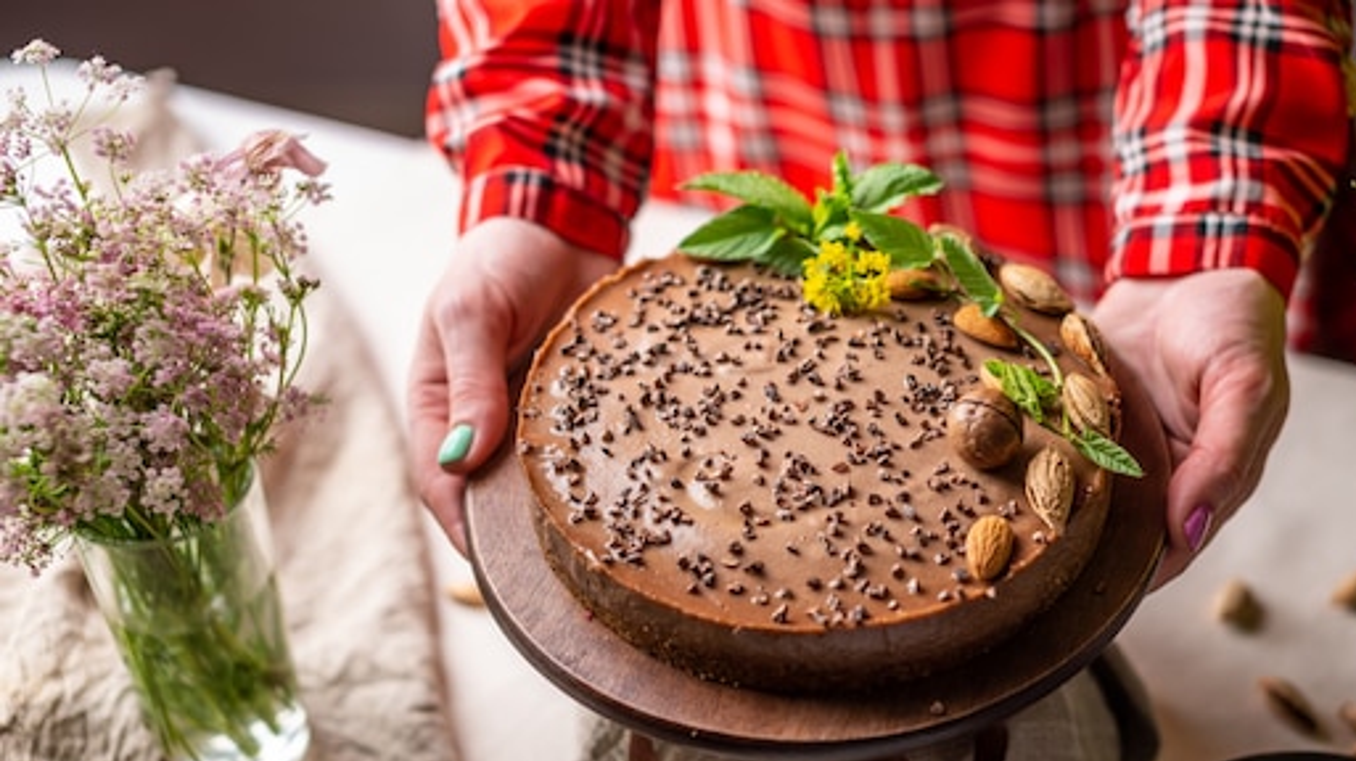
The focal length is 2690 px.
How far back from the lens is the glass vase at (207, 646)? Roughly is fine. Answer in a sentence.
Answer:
The glass vase at (207, 646) has a depth from the camera of 42 inches.
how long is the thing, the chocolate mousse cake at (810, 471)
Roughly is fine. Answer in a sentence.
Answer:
Judging from the image, the chocolate mousse cake at (810, 471) is about 8 inches long.
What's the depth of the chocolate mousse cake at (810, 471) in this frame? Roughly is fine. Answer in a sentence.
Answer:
From the lens, the chocolate mousse cake at (810, 471) is about 38 inches away.
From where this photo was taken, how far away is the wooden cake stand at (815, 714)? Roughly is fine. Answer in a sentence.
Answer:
Looking through the camera, the wooden cake stand at (815, 714) is about 36 inches away.
